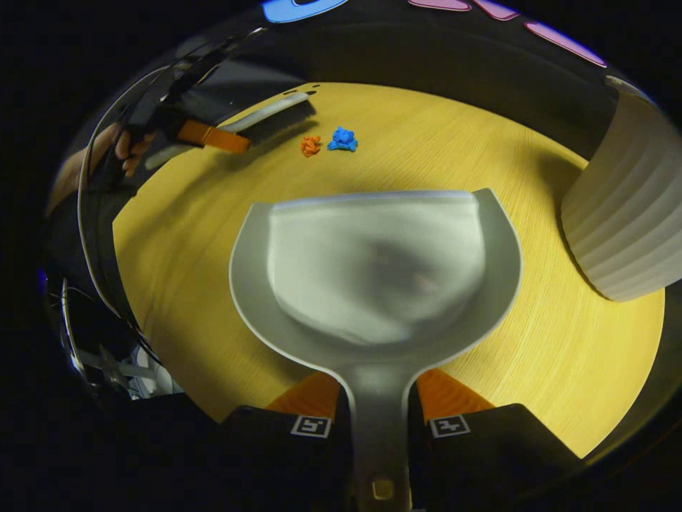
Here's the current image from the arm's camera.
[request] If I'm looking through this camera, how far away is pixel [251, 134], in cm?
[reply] Its depth is about 26.1 cm.
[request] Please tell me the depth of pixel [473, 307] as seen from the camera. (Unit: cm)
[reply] Pixel [473, 307] sits about 13.2 cm away.
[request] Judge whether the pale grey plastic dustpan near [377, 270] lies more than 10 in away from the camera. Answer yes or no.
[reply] No
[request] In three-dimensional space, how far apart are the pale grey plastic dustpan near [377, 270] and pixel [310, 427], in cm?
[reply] ~12.9 cm
